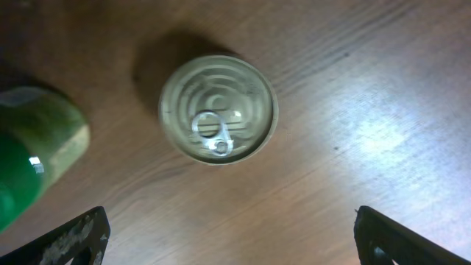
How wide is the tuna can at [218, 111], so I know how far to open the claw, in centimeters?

roughly 7.6 centimeters

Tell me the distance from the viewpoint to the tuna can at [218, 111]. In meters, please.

roughly 0.160 meters

